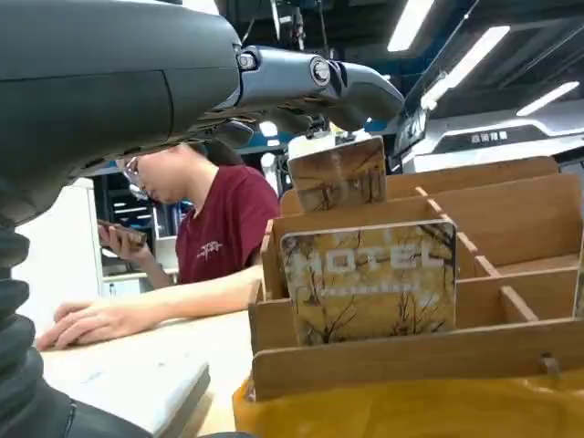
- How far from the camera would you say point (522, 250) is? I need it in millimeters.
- 234 mm.
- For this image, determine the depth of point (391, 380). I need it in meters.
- 0.122 m.
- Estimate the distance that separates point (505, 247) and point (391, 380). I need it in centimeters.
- 15.1 cm.
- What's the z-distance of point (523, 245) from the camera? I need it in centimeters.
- 23.4 cm.
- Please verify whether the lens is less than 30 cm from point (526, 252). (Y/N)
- Y.
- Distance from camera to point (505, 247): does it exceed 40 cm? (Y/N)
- N.
